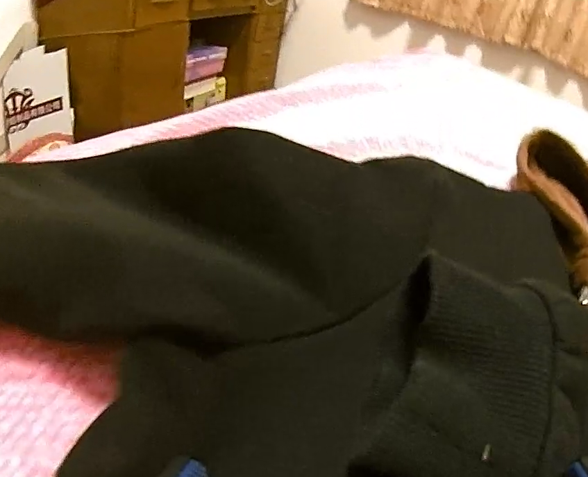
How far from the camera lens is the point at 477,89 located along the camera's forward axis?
2.377ft

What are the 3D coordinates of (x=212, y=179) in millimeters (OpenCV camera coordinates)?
(-33, -25, 172)

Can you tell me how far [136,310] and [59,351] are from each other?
0.150ft

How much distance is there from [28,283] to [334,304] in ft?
0.352

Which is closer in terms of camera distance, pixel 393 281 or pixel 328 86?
pixel 393 281

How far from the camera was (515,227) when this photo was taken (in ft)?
0.698

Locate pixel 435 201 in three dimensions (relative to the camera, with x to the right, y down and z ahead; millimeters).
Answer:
(68, -20, 200)

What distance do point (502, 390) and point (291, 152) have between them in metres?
0.122

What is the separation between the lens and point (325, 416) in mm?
106

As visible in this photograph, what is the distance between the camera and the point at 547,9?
141.7cm

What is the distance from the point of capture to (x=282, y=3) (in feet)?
6.055

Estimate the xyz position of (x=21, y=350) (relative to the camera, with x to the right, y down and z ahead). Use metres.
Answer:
(-0.104, 0.033, 0.132)

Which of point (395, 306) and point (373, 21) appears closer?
point (395, 306)

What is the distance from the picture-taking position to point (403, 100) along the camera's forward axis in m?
0.488

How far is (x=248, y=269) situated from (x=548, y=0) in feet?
6.426

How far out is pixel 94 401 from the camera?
12.3 cm

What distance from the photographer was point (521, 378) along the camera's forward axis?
0.096 m

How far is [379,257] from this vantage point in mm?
157

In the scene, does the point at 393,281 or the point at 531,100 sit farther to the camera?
the point at 531,100

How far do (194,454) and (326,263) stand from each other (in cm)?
8.0

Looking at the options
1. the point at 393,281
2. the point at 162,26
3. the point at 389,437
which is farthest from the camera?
the point at 162,26

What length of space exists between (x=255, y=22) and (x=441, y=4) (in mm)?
800

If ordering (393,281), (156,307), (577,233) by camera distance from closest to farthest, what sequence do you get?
(156,307) → (393,281) → (577,233)
